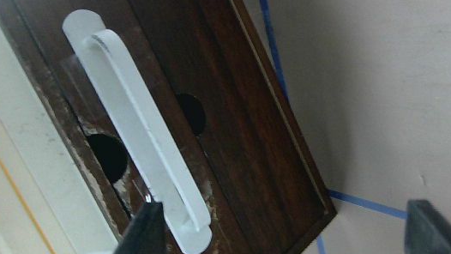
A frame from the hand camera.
Input: Give the lateral move that would center the gripper on the white bar handle near (105, 57).
Output: left: 0.12 meters
Input: Along the approach axis, how far is the white bar handle near (105, 57) ahead of the jaws?
Output: 0.13 meters
Input: From the hand camera, give the white bar handle near (105, 57)'s vertical offset from the gripper centerline.
Output: up: 0.05 meters
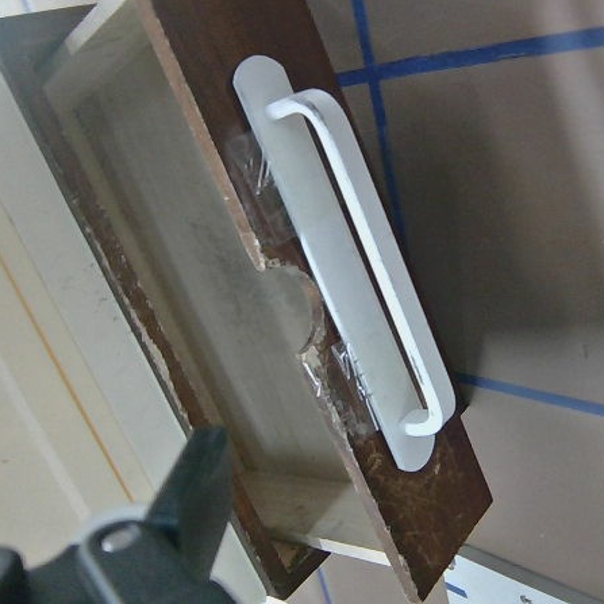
Input: Give the lateral move that would center the gripper on the white bar handle near (312, 103).
Output: left: 0.04 meters
Input: Along the approach axis, how far is the white bar handle near (312, 103) ahead of the jaws?
Output: 0.11 meters
Input: From the hand camera, give the white bar handle near (312, 103)'s vertical offset from the gripper centerline.
Output: up: 0.09 meters
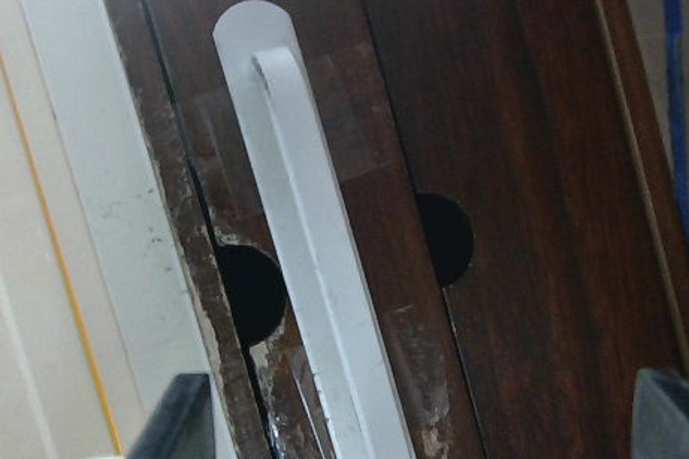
Input: Give the lateral move that would center the gripper on the white bar handle near (254, 35).
Output: left: 0.06 meters
Input: Along the approach axis, how far is the white bar handle near (254, 35) ahead of the jaws?
Output: 0.11 meters
Input: From the hand camera, give the white bar handle near (254, 35)'s vertical offset from the gripper centerline.
Output: up: 0.08 meters
